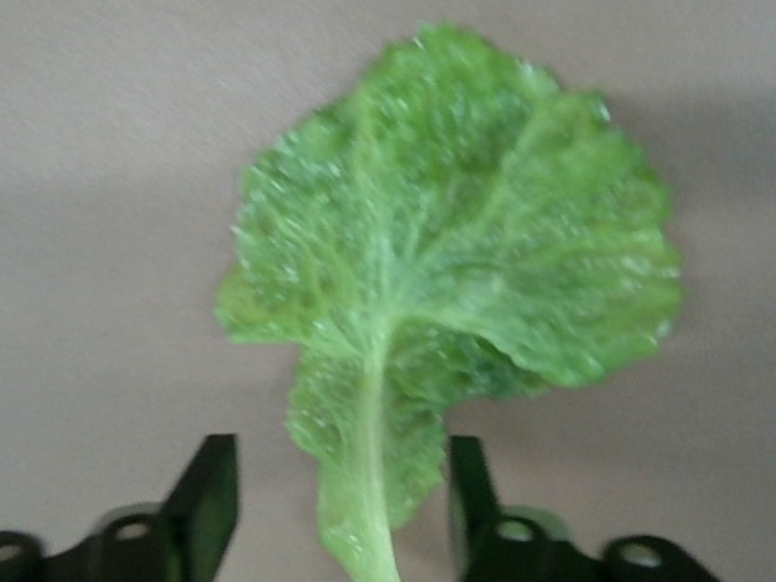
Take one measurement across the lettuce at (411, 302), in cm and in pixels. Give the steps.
Physical size ≈ 13.9 cm
Edge pixels: (293, 434), (598, 95)
Size in pixels = √((598 - 293)² + (434 - 95)²) = 456 px
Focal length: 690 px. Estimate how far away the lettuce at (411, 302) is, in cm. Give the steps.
Depth = focal length × physical size / size in pixels = 690 × 13.9 / 456 = 21.0 cm
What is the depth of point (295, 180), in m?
0.212
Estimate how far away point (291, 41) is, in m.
0.206
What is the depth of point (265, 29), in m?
0.207
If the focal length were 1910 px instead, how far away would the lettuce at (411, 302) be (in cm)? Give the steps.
Depth = focal length × physical size / size in pixels = 1910 × 13.9 / 456 = 58.2 cm
